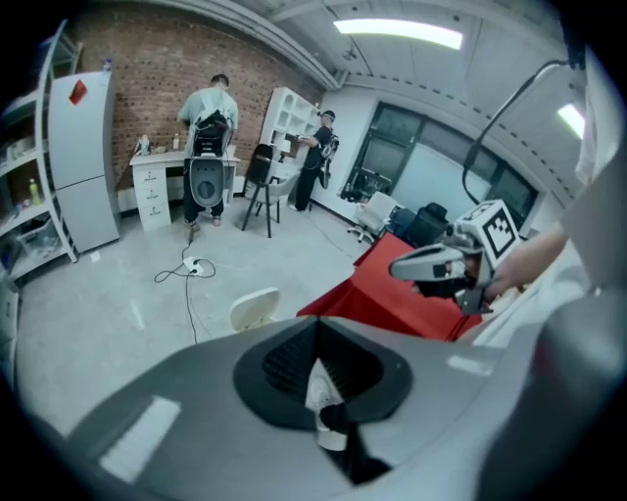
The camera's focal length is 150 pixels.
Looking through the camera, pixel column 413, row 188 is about 2.47 m away.
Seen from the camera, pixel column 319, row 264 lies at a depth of 1.65 m.
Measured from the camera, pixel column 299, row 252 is 1.70 m away.
